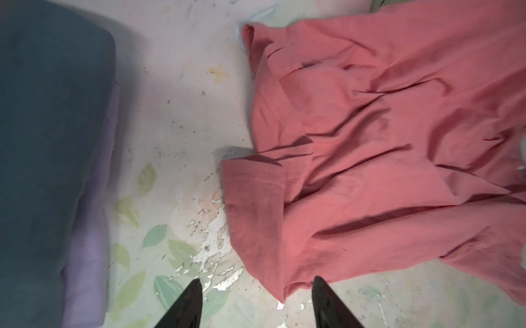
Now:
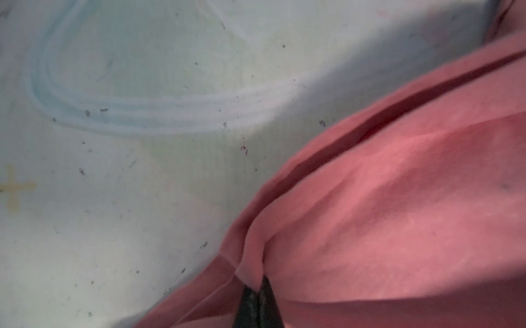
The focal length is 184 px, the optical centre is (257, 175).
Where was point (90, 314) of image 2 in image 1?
[245, 136]
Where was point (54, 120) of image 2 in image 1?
[244, 48]
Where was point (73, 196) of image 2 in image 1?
[247, 82]
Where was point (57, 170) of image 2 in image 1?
[242, 69]
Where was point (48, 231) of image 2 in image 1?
[232, 93]
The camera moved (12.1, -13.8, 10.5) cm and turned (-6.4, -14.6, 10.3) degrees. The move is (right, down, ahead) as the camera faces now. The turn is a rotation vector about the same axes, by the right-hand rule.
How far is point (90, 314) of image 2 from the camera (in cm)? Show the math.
Same point in image 1: (245, 136)
Lens distortion: small, but non-square pixels can throw off triangulation
Depth by eye: about 10.0 cm
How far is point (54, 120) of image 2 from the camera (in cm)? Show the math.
Same point in image 1: (244, 48)
Lens distortion: small, but non-square pixels can throw off triangulation
Depth by eye: about 9.9 cm
